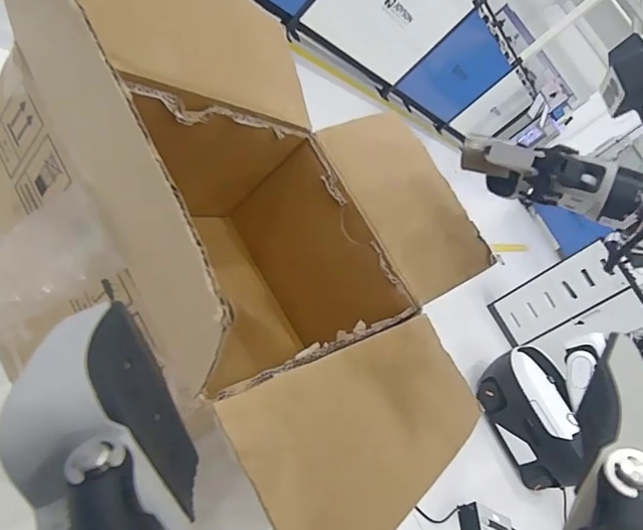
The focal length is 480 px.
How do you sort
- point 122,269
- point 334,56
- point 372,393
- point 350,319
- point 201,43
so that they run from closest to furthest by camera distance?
point 122,269 → point 372,393 → point 201,43 → point 350,319 → point 334,56

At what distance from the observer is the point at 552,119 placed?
602.6 centimetres

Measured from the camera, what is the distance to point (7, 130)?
11.71 inches

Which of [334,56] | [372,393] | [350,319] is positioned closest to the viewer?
[372,393]

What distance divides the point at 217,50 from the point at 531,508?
2320 millimetres

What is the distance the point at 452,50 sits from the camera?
4131 millimetres

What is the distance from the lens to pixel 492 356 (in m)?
2.755

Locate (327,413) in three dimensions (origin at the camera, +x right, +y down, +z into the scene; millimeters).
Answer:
(4, 95, 297)

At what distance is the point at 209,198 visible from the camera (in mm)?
541

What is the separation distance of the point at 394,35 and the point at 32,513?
154.32 inches

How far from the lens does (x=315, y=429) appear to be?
0.281 meters

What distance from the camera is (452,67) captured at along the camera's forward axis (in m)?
4.356

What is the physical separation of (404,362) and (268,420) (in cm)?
17.4

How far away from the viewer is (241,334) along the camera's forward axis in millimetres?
511

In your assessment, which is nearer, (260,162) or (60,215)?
(60,215)

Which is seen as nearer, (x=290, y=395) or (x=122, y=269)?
(x=122, y=269)

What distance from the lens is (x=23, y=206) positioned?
0.297 m

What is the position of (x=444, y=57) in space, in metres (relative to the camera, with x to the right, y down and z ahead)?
(1.065, -1.794, 4.179)

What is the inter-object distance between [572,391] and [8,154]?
7.602 feet

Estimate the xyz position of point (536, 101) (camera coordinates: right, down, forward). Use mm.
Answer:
(2505, -1918, 5506)

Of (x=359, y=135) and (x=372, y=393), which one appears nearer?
(x=372, y=393)

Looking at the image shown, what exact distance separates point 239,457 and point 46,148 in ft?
0.647

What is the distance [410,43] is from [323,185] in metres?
3.777
